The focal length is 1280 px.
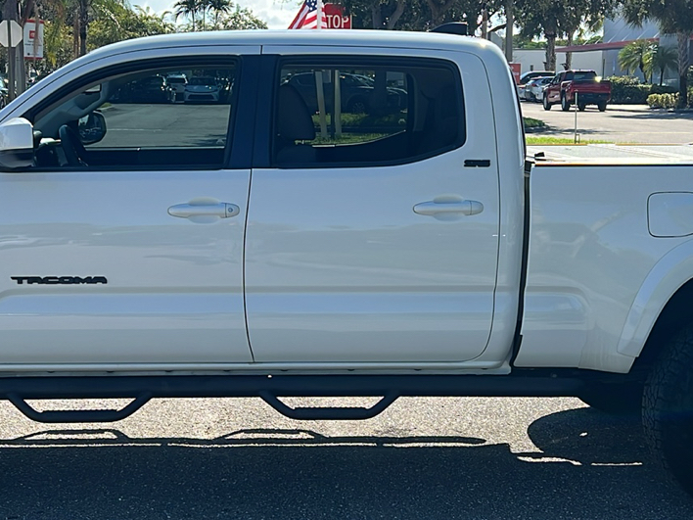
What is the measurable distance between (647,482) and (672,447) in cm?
68

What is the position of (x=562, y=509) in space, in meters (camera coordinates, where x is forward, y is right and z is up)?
(5.43, 0.91, -1.06)

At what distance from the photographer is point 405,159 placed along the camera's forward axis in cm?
519

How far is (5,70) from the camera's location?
74.0m

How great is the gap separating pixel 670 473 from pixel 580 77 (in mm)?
48048

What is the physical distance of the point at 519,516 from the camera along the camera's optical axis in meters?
5.34

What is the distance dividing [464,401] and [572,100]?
46713 mm

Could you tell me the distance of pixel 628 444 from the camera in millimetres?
6435

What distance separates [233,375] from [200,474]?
0.81 m

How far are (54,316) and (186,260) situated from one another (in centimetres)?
57

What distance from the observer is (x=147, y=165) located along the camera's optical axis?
5178 mm

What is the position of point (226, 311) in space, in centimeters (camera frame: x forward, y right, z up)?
(508, -48, -21)

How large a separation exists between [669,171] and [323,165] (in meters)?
1.39

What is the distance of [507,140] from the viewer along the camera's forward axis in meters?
5.18

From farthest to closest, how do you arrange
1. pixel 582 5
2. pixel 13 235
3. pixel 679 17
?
pixel 679 17, pixel 582 5, pixel 13 235

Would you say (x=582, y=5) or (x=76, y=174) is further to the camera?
(x=582, y=5)

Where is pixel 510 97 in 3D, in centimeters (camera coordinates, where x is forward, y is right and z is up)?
(529, 68, 67)

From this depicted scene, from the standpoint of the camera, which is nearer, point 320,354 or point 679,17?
point 320,354

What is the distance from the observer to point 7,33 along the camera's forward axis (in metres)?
34.4

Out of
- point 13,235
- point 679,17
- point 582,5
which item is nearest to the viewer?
point 13,235

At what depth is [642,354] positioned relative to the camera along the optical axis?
5.58 metres

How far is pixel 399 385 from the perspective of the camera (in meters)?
5.26

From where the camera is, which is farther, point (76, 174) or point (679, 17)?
point (679, 17)
